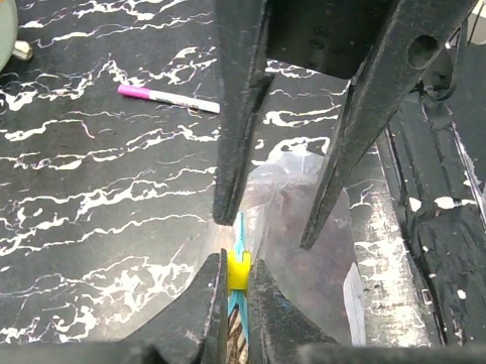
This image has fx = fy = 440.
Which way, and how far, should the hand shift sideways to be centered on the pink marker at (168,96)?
Around 8.9 cm left.

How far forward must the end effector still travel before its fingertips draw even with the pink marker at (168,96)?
35.3 cm from the fingertips.

